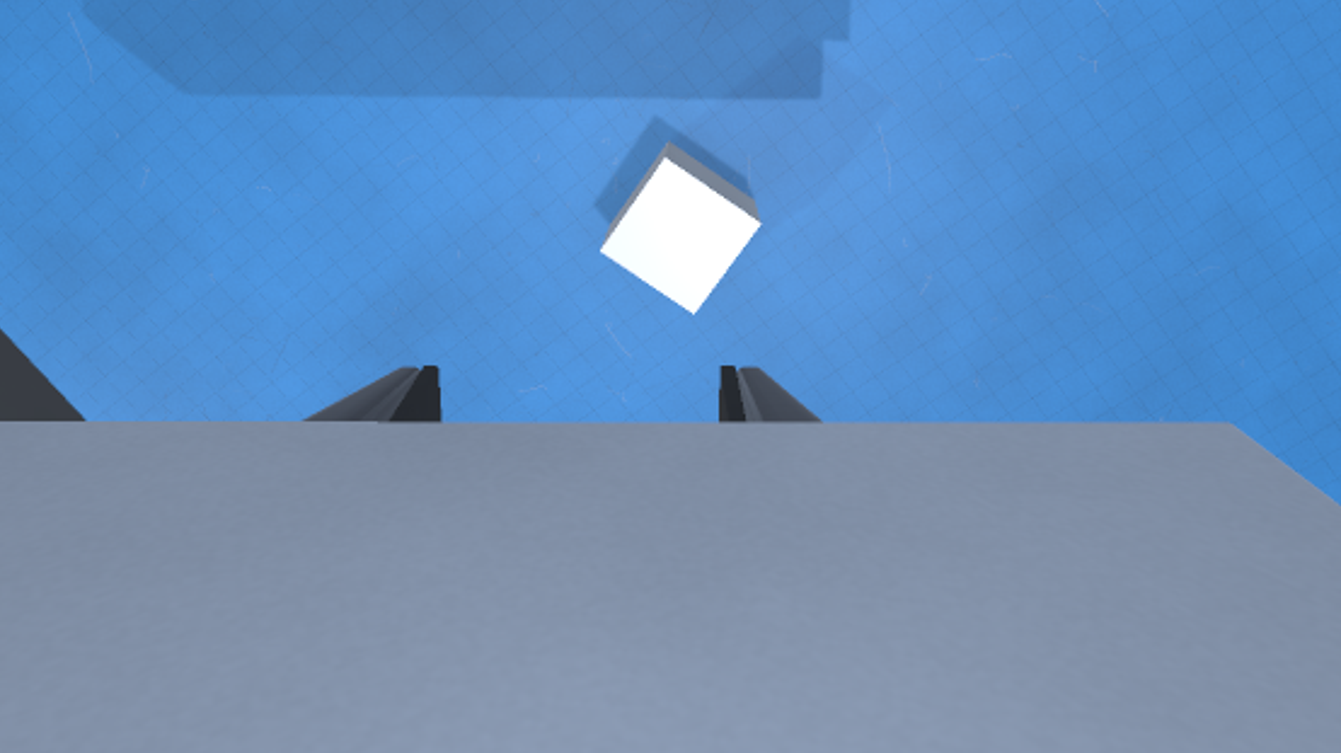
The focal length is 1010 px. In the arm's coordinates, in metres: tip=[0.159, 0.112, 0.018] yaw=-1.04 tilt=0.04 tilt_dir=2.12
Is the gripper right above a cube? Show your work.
Cube: at (681, 228)
Going straight down, the gripper lands at: (630, 225)
Offset right in the picture ≈ 0.013 m
Offset up in the picture ≈ -0.001 m
Picture right, in the arm's axes = (cos(yaw), sin(yaw)) = (cos(-1.04), sin(-1.04)) = (0.506, -0.862)
Picture up, in the arm's axes = (-sin(yaw), cos(yaw)) = (0.862, 0.506)
Move = offset right × picture right + offset up × picture up = 0.013 × (0.506, -0.862) + (-0.001) × (0.862, 0.506) = (0.006, -0.012) m
Target = tip + move = (0.159, 0.112) + (0.006, -0.012) = (0.165, 0.100) m
Distance to move = √(0.006² + (-0.012)²) = 0.013 m
Lined up (within 0.02 m)? 0.013 < 0.02, so yes
